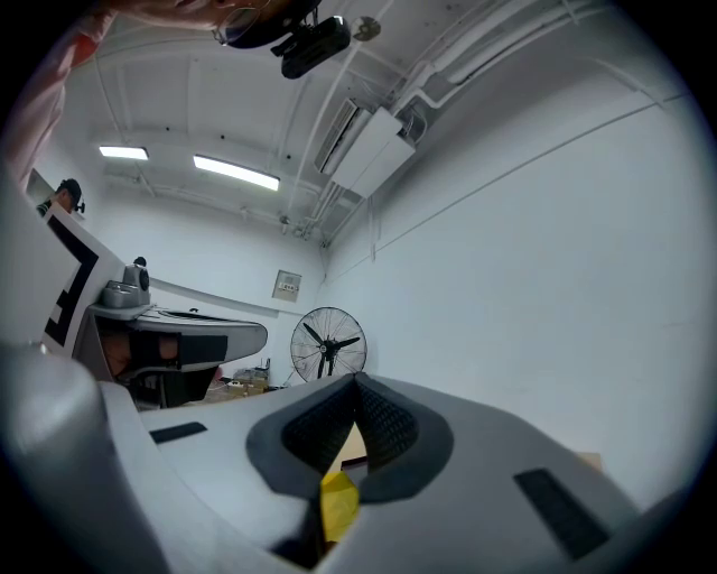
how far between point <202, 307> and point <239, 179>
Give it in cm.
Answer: around 210.1 centimeters
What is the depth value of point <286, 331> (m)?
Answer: around 2.753 meters
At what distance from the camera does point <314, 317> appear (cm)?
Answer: around 152.3 centimeters
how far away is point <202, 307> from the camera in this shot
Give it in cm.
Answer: around 216.3 centimeters
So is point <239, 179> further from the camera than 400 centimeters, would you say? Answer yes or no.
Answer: no
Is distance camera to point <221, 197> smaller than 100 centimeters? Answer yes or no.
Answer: no
